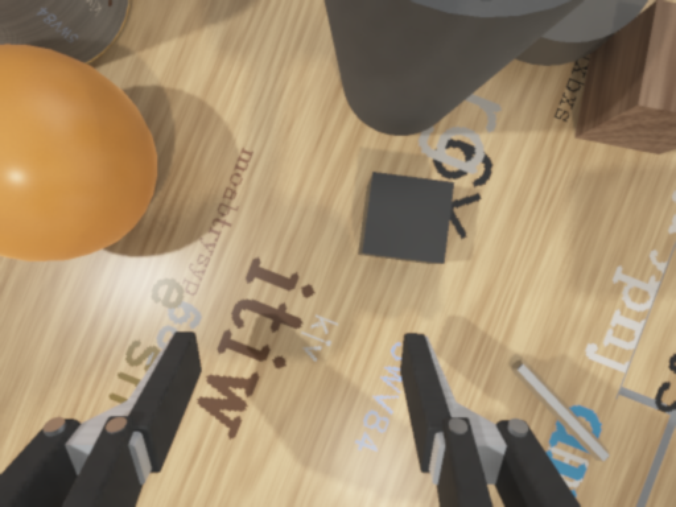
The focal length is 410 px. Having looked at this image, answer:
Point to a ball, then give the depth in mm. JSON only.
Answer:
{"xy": [67, 157], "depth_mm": 116}

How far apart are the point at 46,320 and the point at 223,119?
0.115m

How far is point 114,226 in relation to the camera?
0.447 feet

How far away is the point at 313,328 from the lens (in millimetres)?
175

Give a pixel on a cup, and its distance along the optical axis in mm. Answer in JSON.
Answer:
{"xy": [428, 53], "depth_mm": 90}

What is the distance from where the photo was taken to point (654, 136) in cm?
16.1

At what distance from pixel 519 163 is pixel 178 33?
158mm

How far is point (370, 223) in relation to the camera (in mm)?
146

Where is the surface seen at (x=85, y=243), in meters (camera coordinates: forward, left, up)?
(0.134, 0.083, 0.003)

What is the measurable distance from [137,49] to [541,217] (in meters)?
0.189

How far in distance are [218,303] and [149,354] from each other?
0.120 feet

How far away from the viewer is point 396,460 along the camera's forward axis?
174 millimetres

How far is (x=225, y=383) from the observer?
175 mm

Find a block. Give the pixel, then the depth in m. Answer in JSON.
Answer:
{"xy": [634, 85], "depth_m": 0.144}

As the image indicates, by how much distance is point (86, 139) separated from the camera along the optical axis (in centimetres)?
11.9

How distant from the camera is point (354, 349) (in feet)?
0.574

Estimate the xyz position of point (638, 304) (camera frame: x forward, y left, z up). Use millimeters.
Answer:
(176, -129, -22)
